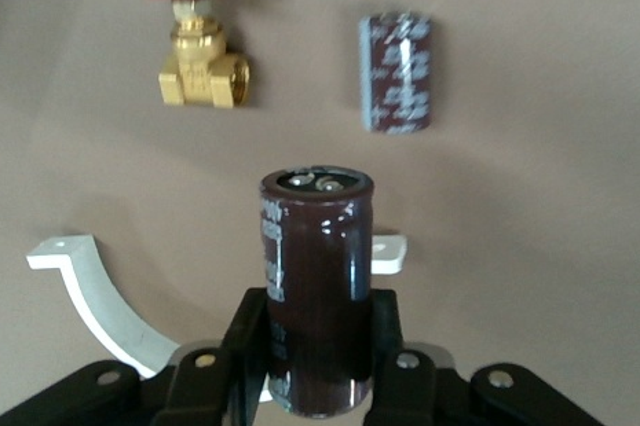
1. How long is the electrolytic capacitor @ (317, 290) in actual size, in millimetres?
66
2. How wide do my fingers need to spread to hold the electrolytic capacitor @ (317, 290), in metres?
0.027
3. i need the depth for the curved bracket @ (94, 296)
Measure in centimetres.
29.1
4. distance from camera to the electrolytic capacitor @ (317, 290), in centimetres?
13.2
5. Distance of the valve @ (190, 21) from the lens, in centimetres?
22.5
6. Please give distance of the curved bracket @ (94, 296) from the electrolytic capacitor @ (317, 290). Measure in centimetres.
21.3
